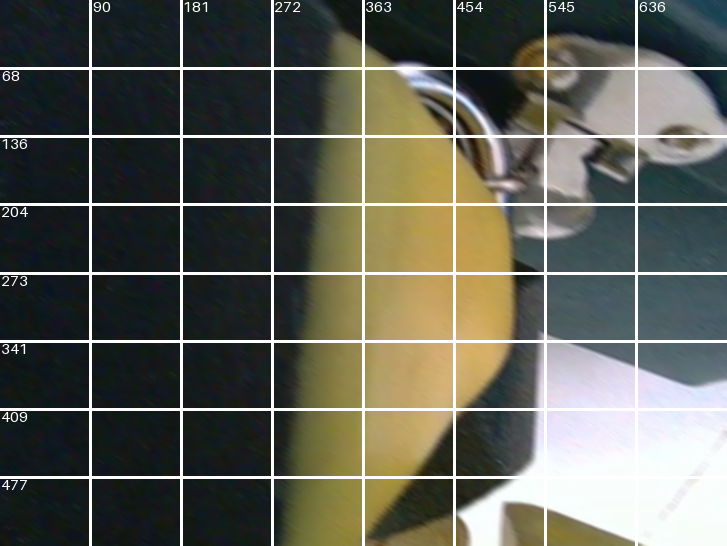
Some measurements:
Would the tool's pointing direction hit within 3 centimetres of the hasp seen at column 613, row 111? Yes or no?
no
